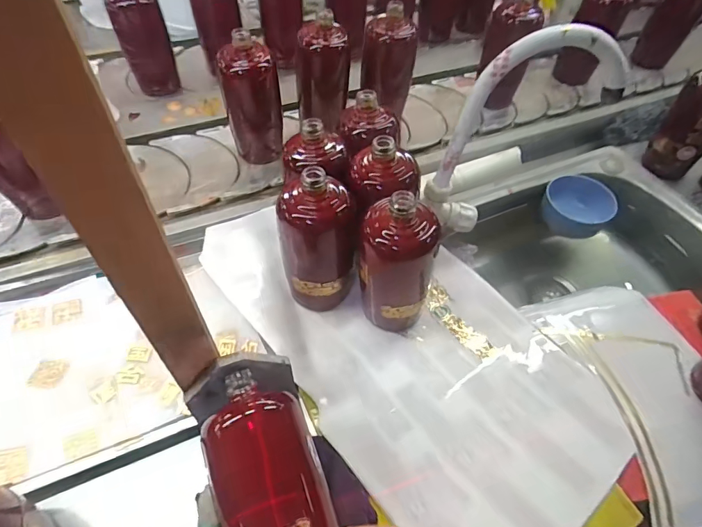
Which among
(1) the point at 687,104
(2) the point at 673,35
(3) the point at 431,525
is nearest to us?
(3) the point at 431,525

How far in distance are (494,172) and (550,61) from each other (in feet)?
1.30

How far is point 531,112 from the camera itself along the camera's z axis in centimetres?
79.4

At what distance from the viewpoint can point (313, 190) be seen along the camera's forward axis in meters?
0.43

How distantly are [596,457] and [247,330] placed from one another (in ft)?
1.32

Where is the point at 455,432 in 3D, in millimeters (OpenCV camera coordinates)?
(111, 179, 455)

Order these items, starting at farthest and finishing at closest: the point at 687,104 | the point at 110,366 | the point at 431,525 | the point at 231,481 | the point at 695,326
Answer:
the point at 687,104
the point at 695,326
the point at 110,366
the point at 431,525
the point at 231,481

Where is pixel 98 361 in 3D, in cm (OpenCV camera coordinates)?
(-29.4, 11.4, 50.0)

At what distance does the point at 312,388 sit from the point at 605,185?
593mm

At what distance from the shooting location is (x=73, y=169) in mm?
204

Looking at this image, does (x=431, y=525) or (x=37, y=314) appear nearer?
(x=431, y=525)

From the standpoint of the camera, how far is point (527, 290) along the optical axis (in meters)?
0.75

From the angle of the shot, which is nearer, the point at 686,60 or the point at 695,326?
the point at 695,326

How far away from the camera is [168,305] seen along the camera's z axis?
30.0cm

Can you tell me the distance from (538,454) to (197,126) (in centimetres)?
68.7

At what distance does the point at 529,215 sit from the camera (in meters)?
0.78

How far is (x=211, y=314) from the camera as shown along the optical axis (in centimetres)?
52.6

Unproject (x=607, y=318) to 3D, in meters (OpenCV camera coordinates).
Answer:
(0.330, 0.071, 0.553)

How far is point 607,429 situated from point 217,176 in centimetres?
61.6

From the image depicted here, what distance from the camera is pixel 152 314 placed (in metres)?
0.30

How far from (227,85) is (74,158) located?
1.460ft

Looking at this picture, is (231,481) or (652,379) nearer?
(231,481)

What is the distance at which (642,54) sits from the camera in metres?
0.93
